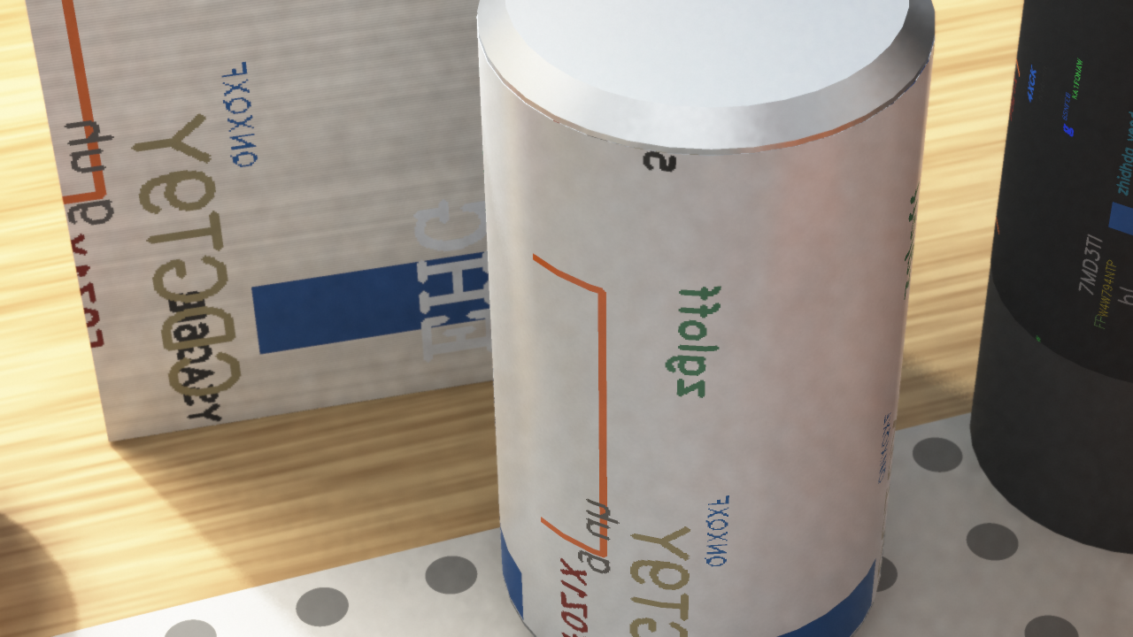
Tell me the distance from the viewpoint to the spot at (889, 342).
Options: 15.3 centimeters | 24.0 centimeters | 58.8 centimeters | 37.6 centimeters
37.6 centimeters
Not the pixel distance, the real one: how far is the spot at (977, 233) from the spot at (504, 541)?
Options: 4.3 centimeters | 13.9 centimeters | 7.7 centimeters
13.9 centimeters
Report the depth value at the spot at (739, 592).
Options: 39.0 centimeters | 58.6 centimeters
39.0 centimeters
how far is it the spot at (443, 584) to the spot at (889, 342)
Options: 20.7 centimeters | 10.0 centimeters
10.0 centimeters
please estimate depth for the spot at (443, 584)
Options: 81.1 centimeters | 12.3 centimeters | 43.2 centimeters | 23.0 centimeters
43.2 centimeters
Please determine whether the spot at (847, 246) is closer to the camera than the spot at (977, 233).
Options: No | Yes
Yes
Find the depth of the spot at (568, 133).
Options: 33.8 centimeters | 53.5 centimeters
33.8 centimeters
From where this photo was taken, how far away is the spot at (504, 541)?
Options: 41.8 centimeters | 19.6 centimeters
41.8 centimeters
